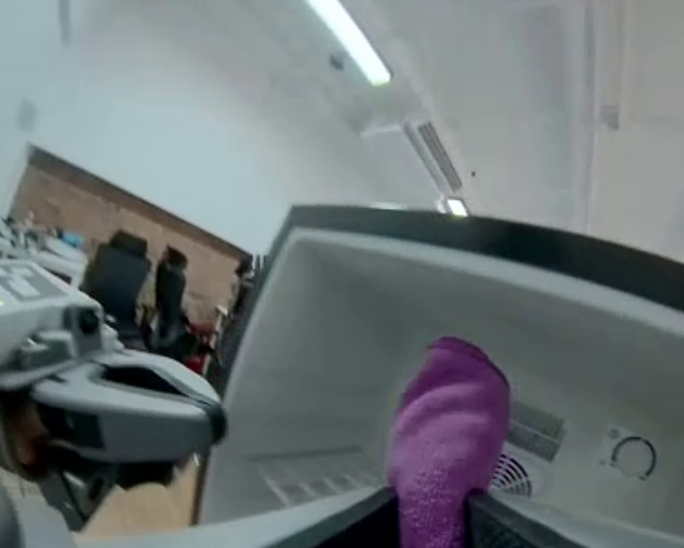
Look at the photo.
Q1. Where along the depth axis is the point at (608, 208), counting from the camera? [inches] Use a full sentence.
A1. Along the camera's viewing axis, the point at (608, 208) is 93.6 inches out.

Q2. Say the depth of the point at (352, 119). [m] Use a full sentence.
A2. From the lens, the point at (352, 119) is about 3.383 metres away.

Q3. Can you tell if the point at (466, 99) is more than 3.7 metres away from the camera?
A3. no

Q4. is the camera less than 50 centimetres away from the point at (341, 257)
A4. yes

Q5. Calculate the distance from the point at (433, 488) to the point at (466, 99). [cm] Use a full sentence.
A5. The real-world distance between the point at (433, 488) and the point at (466, 99) is approximately 329.4 centimetres.

